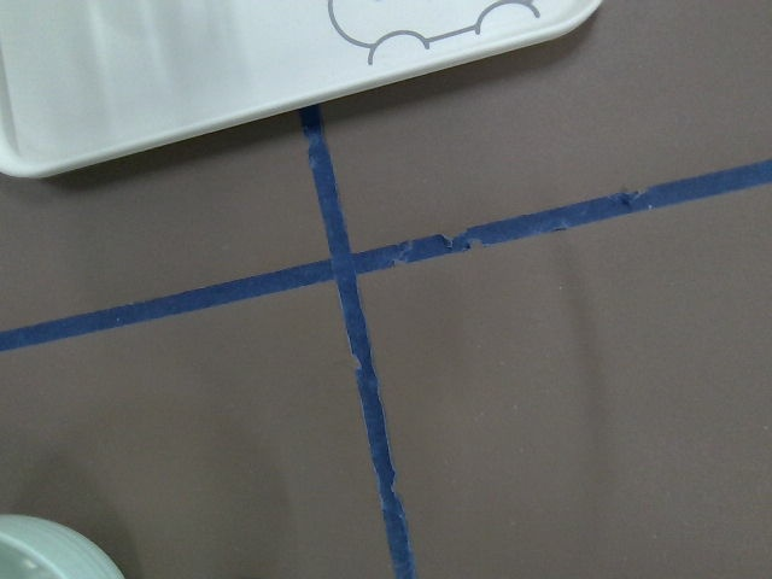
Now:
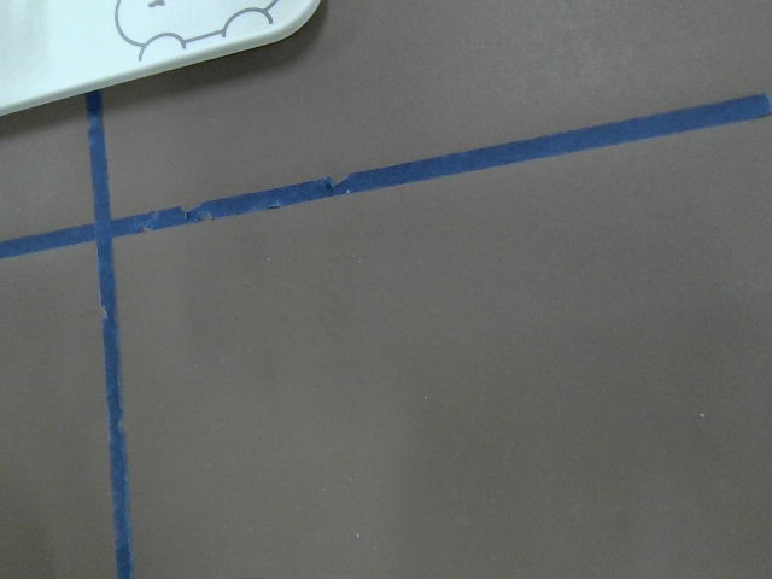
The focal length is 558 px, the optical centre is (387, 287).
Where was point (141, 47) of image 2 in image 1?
[370, 49]
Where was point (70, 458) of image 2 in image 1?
[334, 531]
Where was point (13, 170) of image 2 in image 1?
[213, 201]
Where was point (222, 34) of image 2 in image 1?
[475, 31]
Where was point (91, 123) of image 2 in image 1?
[310, 143]
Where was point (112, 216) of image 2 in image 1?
[353, 250]
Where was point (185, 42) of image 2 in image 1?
[427, 42]
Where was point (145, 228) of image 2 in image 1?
[397, 261]
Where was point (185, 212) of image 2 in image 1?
[447, 241]
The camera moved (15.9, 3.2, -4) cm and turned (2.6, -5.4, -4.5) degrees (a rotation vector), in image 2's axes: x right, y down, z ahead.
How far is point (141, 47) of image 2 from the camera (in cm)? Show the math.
Match in image 1: (370, 49)
Lens distortion: small
Corrected for the turn = (370, 49) rotated by (-2.6, 5.4, 4.5) degrees = (440, 79)
Parallax in x = 440 - 141 = 299 px
Pixels from centre = 440 - 387 = 53 px
Depth = (focal length * move right - pixels from centre * move ahead) / parallax = (558 * 15.9 - 53 * (-4)) / 299 = (8872.2 - (-212)) / 299 = 9084.2 / 299 = 30.4 cm
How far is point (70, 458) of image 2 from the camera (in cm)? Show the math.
Match in image 1: (334, 531)
Lens distortion: small
Corrected for the turn = (334, 531) rotated by (-2.6, 5.4, 4.5) degrees = (366, 557)
Parallax in x = 366 - 70 = 296 px
Pixels from centre = 366 - 387 = -21 px
Depth = (focal length * move right - pixels from centre * move ahead) / parallax = (558 * 15.9 - (-21) * (-4)) / 296 = (8872.2 - 84) / 296 = 8788.2 / 296 = 29.7 cm
